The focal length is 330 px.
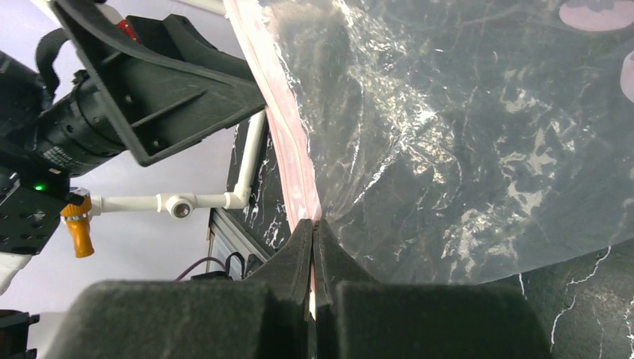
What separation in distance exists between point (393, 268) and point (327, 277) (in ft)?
1.056

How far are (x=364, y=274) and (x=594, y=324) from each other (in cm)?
25.9

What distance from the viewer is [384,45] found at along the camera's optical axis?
400 mm

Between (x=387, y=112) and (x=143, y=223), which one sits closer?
(x=387, y=112)

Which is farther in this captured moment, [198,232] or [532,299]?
[198,232]

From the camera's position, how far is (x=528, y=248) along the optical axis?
0.271 meters

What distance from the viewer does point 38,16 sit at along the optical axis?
52.9cm

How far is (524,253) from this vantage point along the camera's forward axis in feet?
0.896

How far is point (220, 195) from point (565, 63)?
566 mm

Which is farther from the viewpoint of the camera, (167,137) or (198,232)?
(198,232)

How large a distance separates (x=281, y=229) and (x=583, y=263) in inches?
16.89

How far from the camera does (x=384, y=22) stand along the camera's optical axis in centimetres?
39.9

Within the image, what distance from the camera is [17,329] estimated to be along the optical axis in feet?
1.257

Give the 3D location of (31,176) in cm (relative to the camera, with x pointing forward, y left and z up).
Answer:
(24.0, 21.4, 0.5)

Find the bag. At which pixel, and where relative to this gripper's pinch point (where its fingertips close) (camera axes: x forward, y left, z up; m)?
(478, 127), offset (0.157, -0.155, 0.072)

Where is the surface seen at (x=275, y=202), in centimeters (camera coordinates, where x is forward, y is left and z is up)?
(59.6, 7.7, -3.6)

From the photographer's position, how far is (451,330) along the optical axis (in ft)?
0.102

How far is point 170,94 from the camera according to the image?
7.56 inches
